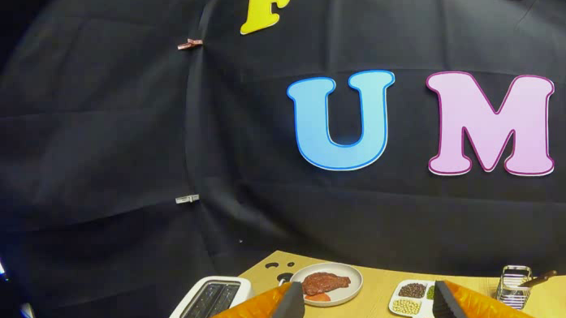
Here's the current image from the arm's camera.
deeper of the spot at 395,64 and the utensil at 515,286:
spot at 395,64
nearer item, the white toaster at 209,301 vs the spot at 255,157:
white toaster at 209,301
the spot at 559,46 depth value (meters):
0.333
